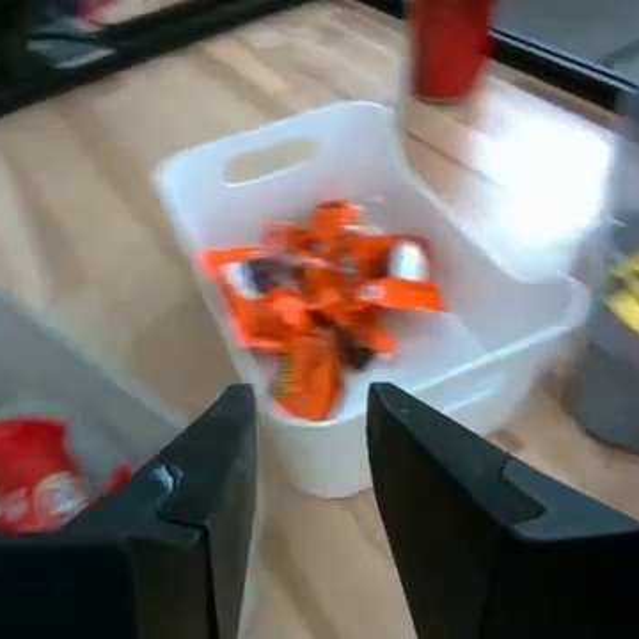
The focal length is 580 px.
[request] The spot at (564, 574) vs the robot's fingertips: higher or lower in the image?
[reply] lower
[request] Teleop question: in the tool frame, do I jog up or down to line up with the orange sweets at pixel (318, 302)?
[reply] down
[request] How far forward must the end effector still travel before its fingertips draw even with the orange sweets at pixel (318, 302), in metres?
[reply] 0.202
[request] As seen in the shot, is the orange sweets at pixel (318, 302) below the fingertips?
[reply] no
